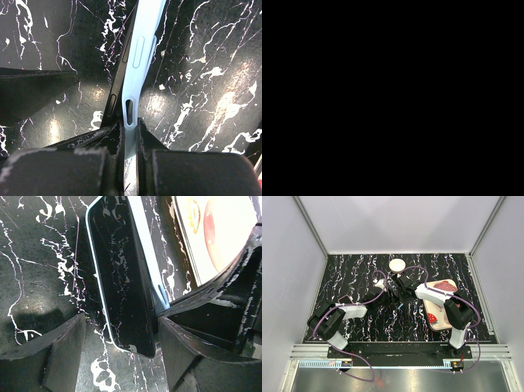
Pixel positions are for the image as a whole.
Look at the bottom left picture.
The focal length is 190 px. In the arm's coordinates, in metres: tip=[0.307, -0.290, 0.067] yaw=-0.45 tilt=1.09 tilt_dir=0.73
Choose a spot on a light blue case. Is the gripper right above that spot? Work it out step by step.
Light blue case: pixel (151, 262)
Going straight down, the gripper lands at: (91, 319)
Gap right in the picture ~ 0.012 m
Gap up in the picture ~ 0.046 m
Picture right, in the arm's axes = (cos(yaw), sin(yaw)) = (cos(-0.45), sin(-0.45)) = (0.900, -0.435)
Picture up, in the arm's axes = (-sin(yaw), cos(yaw)) = (0.435, 0.900)
Move = gap right * picture right + gap up * picture up = 0.012 * (0.900, -0.435) + 0.046 * (0.435, 0.900) = (0.031, 0.036) m
Target = tip + move = (0.307, -0.290) + (0.031, 0.036) = (0.338, -0.254) m
Distance to move = sqrt(0.031**2 + 0.036**2) = 0.048 m
Lined up (within 0.02 m)? 0.048 >= 0.02, so no
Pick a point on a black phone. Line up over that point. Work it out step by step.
Black phone: pixel (122, 276)
Going straight down, the gripper lands at: (91, 319)
Gap right in the picture ~ 0.005 m
Gap up in the picture ~ 0.038 m
Picture right, in the arm's axes = (cos(yaw), sin(yaw)) = (cos(-0.45), sin(-0.45)) = (0.900, -0.435)
Picture up, in the arm's axes = (-sin(yaw), cos(yaw)) = (0.435, 0.900)
Move = gap right * picture right + gap up * picture up = 0.005 * (0.900, -0.435) + 0.038 * (0.435, 0.900) = (0.021, 0.032) m
Target = tip + move = (0.307, -0.290) + (0.021, 0.032) = (0.328, -0.258) m
Distance to move = sqrt(0.021**2 + 0.032**2) = 0.038 m
Lined up before the move (within 0.02 m)? 0.038 >= 0.02, so no
